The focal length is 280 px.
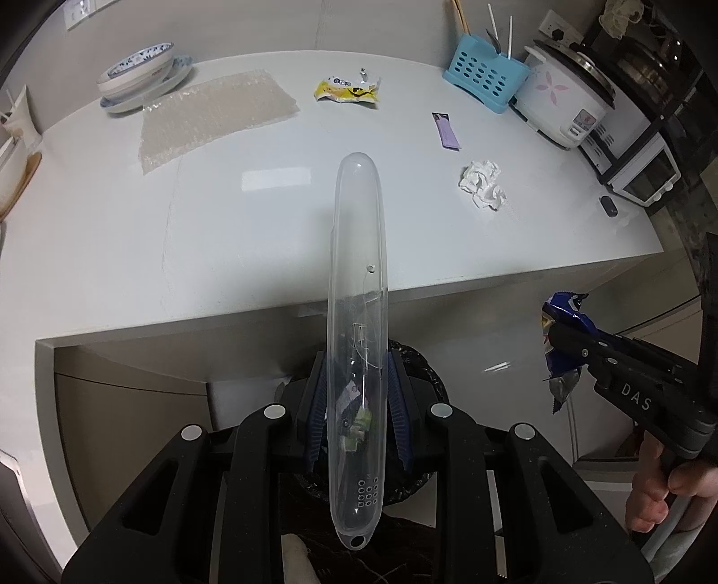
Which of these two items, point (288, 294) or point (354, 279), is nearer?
point (354, 279)

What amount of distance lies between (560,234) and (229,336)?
0.484 m

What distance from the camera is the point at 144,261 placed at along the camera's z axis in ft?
0.655

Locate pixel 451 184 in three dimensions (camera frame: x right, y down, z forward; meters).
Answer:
(0.115, -0.134, 0.302)

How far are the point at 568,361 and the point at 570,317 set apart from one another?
3.0cm

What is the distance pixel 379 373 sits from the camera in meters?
0.134

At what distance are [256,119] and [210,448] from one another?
0.363 metres

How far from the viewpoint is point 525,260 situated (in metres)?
0.284

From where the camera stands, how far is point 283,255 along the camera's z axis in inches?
8.98

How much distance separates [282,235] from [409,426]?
20.2 cm

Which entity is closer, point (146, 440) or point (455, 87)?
point (146, 440)

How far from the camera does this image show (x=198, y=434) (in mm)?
63

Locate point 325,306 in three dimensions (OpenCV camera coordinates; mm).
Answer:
(-26, 9, 230)

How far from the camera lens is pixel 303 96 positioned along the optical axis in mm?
324

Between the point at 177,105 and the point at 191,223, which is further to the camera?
the point at 177,105

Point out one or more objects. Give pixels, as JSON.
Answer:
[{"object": "long clear plastic case", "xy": [357, 315]}]

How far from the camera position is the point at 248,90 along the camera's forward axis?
0.313 metres

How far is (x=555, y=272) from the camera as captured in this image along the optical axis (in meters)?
0.308
